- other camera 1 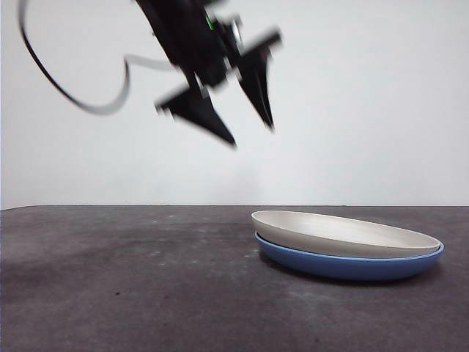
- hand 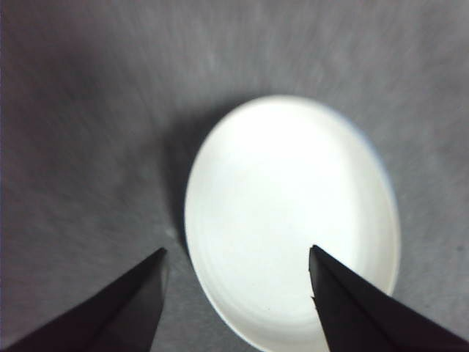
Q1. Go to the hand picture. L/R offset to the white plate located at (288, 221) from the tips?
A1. 43 mm right

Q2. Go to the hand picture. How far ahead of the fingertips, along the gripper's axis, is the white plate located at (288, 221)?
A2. 159 mm

